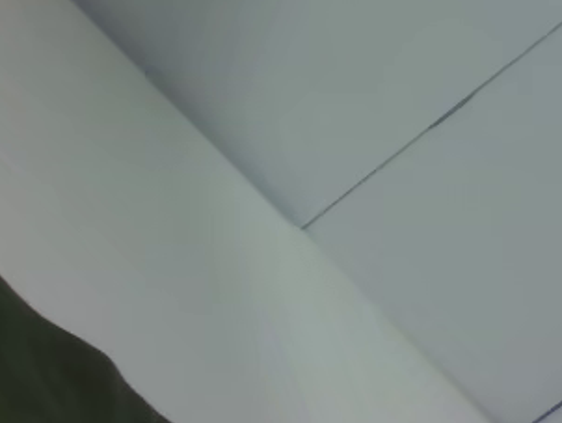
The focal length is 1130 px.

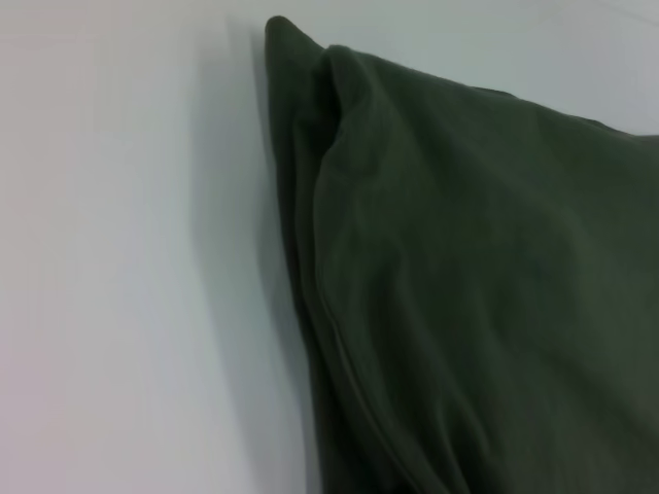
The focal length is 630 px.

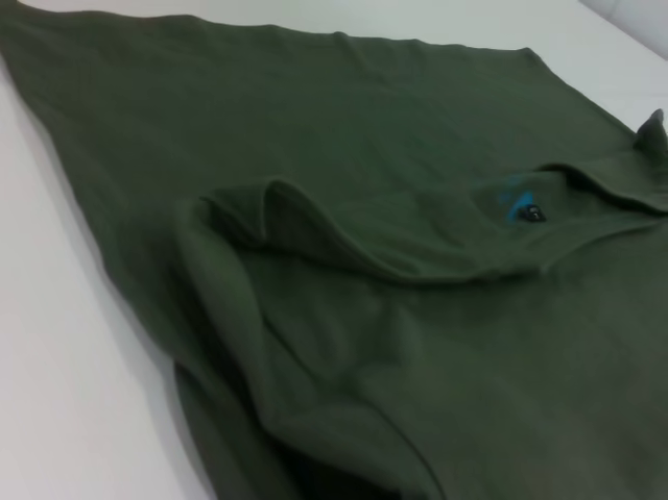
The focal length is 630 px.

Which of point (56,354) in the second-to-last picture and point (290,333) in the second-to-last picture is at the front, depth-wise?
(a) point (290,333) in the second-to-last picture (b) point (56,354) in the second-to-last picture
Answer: b
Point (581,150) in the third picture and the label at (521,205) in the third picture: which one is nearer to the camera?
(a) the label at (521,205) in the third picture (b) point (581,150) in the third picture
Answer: a
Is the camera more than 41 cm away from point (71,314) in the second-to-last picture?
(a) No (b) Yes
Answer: a
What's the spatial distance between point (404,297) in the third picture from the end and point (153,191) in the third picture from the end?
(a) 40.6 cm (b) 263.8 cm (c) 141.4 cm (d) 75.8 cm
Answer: a
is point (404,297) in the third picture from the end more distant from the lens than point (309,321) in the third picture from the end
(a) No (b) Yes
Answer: b
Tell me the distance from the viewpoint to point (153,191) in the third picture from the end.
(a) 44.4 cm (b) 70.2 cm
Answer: b
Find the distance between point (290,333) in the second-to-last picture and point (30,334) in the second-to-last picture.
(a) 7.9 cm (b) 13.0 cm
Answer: a
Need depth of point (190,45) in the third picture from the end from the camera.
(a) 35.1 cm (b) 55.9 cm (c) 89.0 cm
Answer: c
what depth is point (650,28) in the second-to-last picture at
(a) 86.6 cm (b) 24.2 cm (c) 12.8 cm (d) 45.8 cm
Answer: d
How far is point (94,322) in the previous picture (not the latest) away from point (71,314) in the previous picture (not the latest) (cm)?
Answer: 0.7 cm
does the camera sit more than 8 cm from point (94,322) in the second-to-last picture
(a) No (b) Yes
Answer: b
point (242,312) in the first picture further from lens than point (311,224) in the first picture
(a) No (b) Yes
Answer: a
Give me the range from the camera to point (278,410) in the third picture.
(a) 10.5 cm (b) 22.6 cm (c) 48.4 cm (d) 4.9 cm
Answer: b
